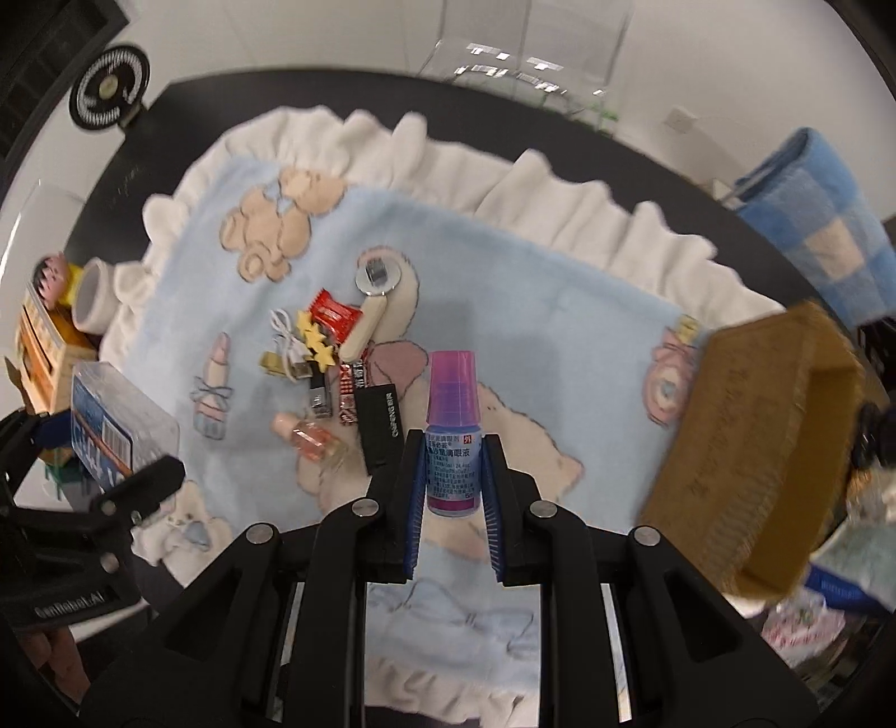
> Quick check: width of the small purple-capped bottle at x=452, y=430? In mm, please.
19 millimeters
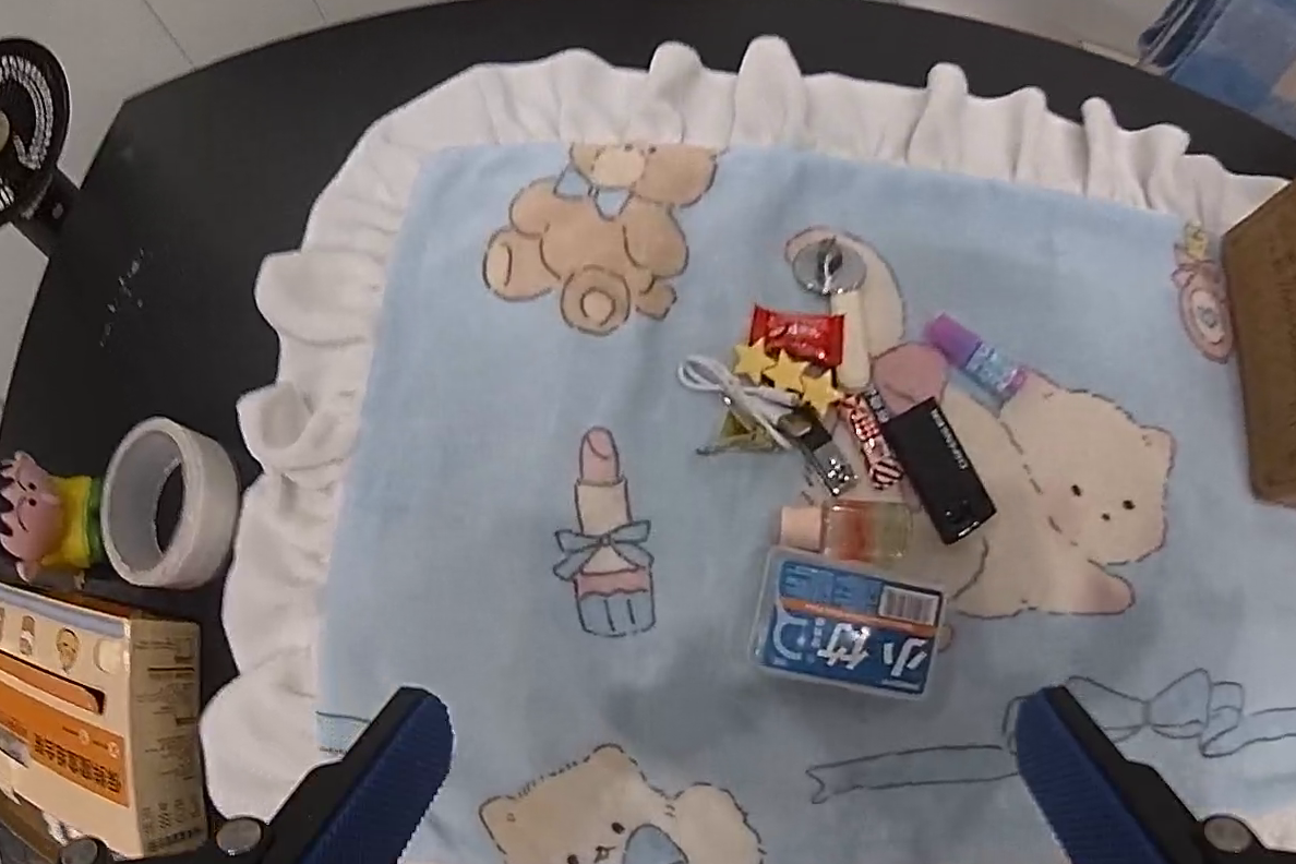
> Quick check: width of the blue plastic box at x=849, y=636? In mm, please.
50 millimeters
